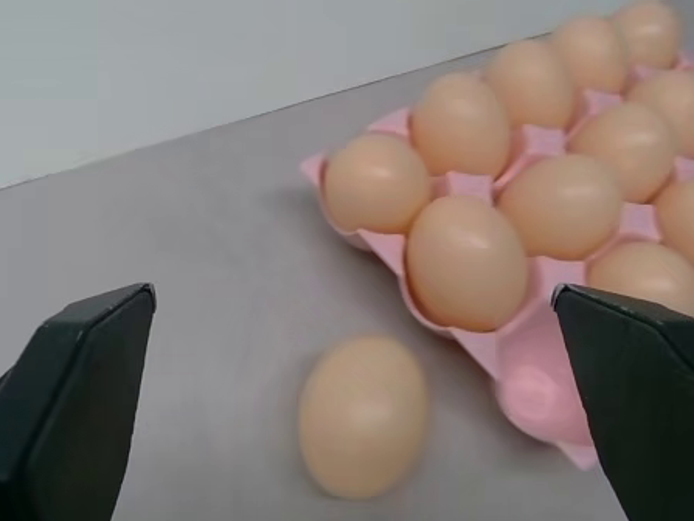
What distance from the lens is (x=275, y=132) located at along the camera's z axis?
0.26 meters

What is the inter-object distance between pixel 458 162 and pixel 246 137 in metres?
0.09

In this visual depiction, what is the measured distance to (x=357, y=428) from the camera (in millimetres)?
163

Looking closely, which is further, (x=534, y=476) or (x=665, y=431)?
(x=534, y=476)

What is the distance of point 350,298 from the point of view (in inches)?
8.58

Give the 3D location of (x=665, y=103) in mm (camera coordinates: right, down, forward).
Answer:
(128, -64, 258)

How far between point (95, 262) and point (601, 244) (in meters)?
0.17

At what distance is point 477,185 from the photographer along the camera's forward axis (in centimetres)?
22.4

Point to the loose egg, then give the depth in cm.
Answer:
[362, 416], 16.4 cm

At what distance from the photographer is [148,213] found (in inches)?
8.70

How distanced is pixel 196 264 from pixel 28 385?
5.88 inches

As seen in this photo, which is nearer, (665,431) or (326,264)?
(665,431)

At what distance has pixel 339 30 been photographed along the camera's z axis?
12.20 inches

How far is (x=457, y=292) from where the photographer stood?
19.4 centimetres

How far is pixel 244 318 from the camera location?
20.4cm

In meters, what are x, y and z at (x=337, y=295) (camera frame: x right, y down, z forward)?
(-0.004, 0.012, 0.217)

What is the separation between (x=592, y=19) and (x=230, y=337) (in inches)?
8.46
